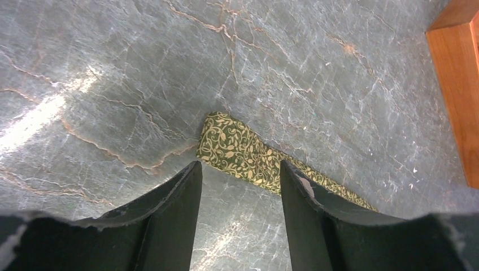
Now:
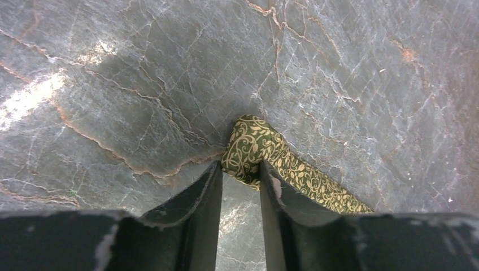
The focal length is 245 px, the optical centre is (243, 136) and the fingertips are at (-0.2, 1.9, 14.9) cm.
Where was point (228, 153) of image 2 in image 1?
[200, 143]
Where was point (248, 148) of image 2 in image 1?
[217, 137]
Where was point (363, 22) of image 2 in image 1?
[303, 27]
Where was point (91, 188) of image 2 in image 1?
[94, 181]
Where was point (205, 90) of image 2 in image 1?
[176, 95]
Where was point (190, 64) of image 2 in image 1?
[162, 76]
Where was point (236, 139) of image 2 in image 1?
[206, 131]
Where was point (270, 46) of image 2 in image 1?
[225, 55]
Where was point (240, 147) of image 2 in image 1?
[210, 136]
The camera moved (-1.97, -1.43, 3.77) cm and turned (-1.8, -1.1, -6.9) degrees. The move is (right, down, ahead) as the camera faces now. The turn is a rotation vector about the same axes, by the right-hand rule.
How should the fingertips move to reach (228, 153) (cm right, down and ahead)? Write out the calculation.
Same point in image 1: (200, 143)
Lens distortion: small
With the camera's turn undone = (200, 143) rotated by (1.8, 1.1, 6.9) degrees = (205, 130)
Shift in x = 205 − 228 = -23 px
Pixels from centre = 205 − 243 = -38 px
Depth = (focal length × move right − pixels from centre × move ahead) / shift = (245 × (-1.97) − (-38) × 3.77) / (-23) = (-482.65 − (-143.26)) / (-23) = -339.39 / (-23) = 14.8 cm
Right of the camera = (x − centre x) × depth / focal length = (228 − 243) × 14.8 / 245 = -0.9 cm
Down from the camera = (y − centre y) × depth / focal length = (153 − 136) × 14.8 / 245 = 1.0 cm
From the fingertips = (right, down, depth) − fingertips = (-0.9, 1.0, 14.8) − (-0.2, 1.9, 14.9) = (-0.7, -0.9, -0.1) cm
Would the fingertips close on that exact spot? maybe
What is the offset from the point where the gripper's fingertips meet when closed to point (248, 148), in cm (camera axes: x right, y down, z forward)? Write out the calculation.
Same point in image 1: (217, 137)
Lens distortion: small
With the camera's turn undone = (217, 137) rotated by (1.8, 1.1, 6.9) degrees = (222, 126)
Shift in x = 222 − 248 = -26 px
Pixels from centre = 222 − 243 = -21 px
Depth = (focal length × move right − pixels from centre × move ahead) / shift = (245 × (-1.97) − (-21) × 3.77) / (-26) = (-482.65 − (-79.17)) / (-26) = -403.48 / (-26) = 15.5 cm
Right of the camera = (x − centre x) × depth / focal length = (248 − 243) × 15.5 / 245 = 0.3 cm
Down from the camera = (y − centre y) × depth / focal length = (148 − 136) × 15.5 / 245 = 0.8 cm
From the fingertips = (right, down, depth) − fingertips = (0.3, 0.8, 15.5) − (-0.2, 1.9, 14.9) = (0.5, -1.1, 0.6) cm
Would the fingertips close on that exact spot? maybe
